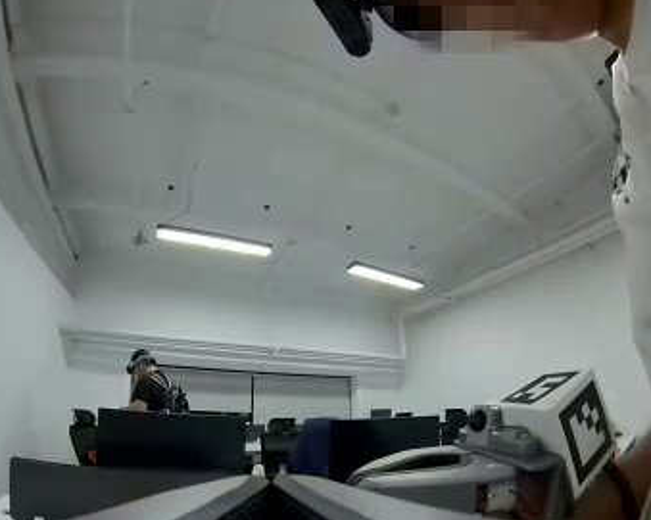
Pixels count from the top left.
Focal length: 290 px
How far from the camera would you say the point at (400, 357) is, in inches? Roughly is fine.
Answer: About 183 in.
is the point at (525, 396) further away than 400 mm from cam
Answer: no
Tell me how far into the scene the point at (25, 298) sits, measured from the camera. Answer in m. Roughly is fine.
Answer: Estimated at 1.80 m.
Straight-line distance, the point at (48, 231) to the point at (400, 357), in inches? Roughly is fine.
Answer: I'd say 209 in.
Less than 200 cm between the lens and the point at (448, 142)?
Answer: no
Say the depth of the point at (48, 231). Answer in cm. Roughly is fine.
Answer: Depth: 245 cm.
